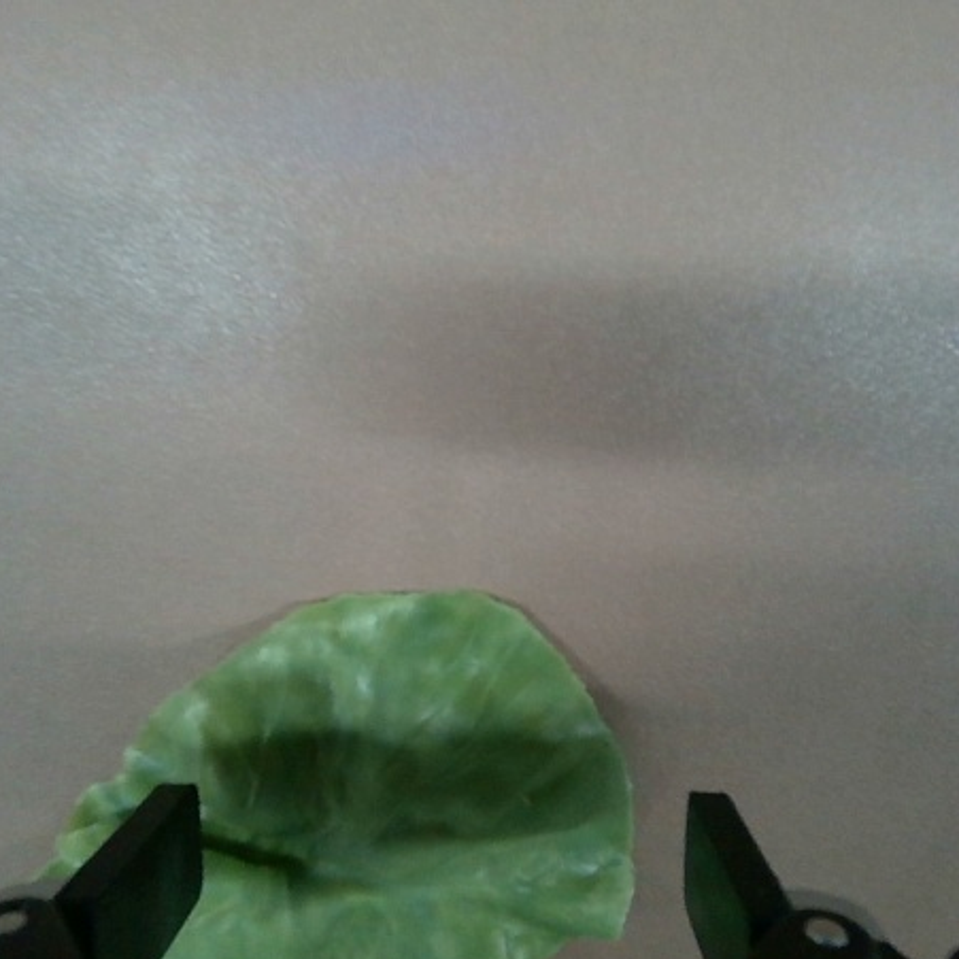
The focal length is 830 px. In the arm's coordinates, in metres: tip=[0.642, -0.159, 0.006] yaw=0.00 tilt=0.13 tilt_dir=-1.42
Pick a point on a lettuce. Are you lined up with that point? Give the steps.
Lettuce: at (385, 806)
Where the gripper would land: (444, 828)
Error right in the picture ≈ -0.011 m
Error up in the picture ≈ 0.005 m
Picture right, in the arm's axes = (cos(yaw), sin(yaw)) = (cos(0.00), sin(0.00)) = (1.000, 0.000)
Picture up, in the arm's axes = (-sin(yaw), cos(yaw)) = (0.000, 1.000)
Move = error right × picture right + error up × picture up = -0.011 × (1.000, 0.000) + 0.005 × (0.000, 1.000) = (-0.011, 0.005) m
Goal = tip + move = (0.642, -0.159) + (-0.011, 0.005) = (0.631, -0.154) m
Length of the move = √((-0.011)² + 0.005²) = 0.012 m
Lined up (within 0.02 m)? 0.012 < 0.02, so yes
